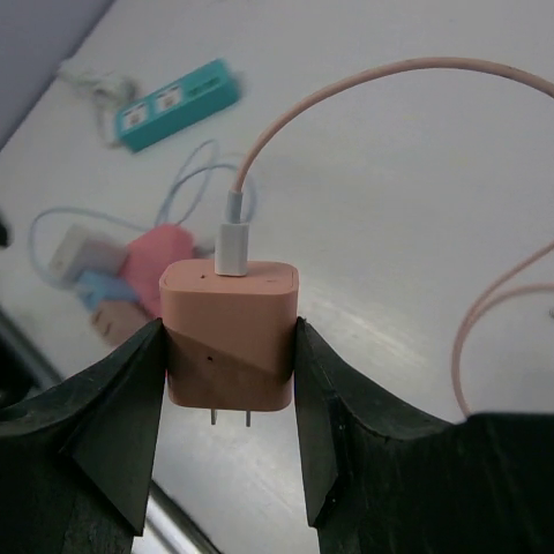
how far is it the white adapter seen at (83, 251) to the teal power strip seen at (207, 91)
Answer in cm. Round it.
~24 cm
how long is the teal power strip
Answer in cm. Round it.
Approximately 16 cm.
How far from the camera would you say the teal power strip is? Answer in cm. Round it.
Maybe 52 cm.
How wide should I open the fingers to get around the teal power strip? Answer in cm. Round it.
About 6 cm, judging by the image.
